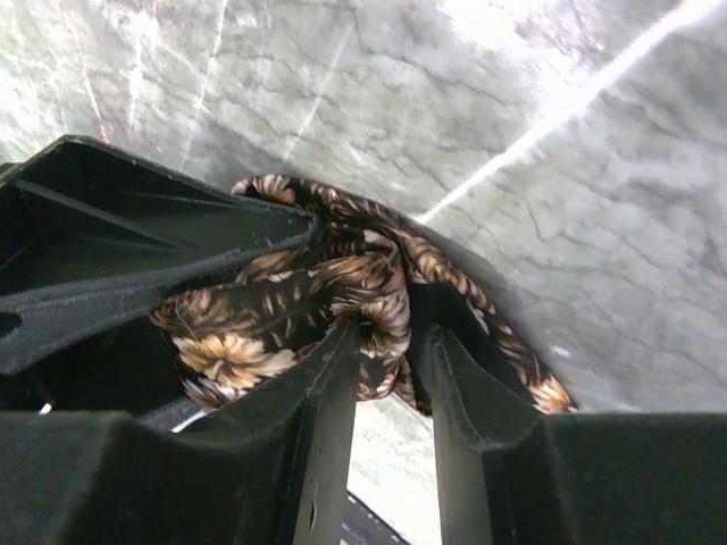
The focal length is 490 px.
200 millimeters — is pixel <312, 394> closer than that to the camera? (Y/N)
Y
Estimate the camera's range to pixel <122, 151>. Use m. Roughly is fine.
0.15
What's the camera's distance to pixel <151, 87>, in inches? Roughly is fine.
7
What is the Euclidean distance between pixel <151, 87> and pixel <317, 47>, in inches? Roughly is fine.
4
